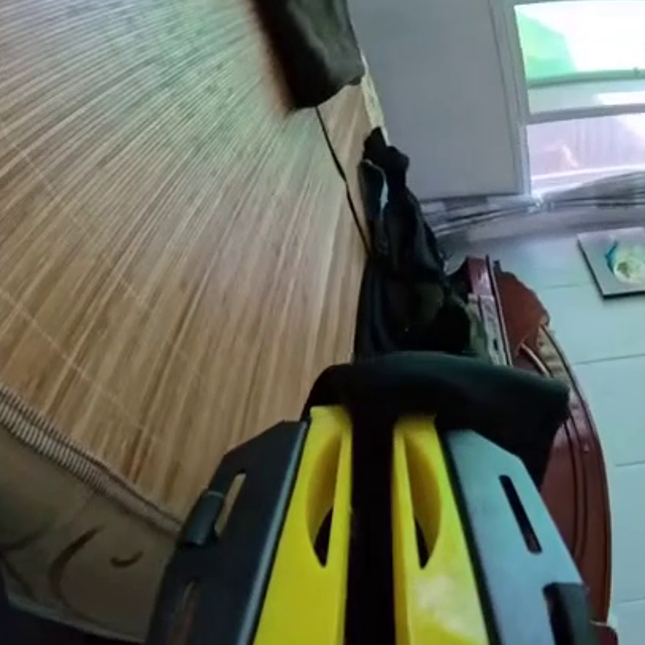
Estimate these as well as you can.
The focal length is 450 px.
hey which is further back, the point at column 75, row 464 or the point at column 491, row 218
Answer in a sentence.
In terms of distance to the camera, between the point at column 75, row 464 and the point at column 491, row 218 the larger belongs to the point at column 491, row 218.
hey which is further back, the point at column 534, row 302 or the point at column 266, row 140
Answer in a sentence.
In terms of distance to the camera, between the point at column 534, row 302 and the point at column 266, row 140 the larger belongs to the point at column 534, row 302.
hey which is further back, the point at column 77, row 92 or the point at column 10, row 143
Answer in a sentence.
In terms of distance to the camera, between the point at column 77, row 92 and the point at column 10, row 143 the larger belongs to the point at column 77, row 92.
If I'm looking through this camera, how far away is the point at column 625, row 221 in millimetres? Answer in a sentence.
The distance from the camera to the point at column 625, row 221 is 2449 millimeters.
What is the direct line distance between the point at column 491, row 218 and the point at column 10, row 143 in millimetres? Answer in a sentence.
The distance of the point at column 491, row 218 from the point at column 10, row 143 is about 2697 millimeters.
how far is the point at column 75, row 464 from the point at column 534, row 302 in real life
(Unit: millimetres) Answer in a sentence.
Measured point to point, the point at column 534, row 302 and the point at column 75, row 464 are 2457 millimeters apart.
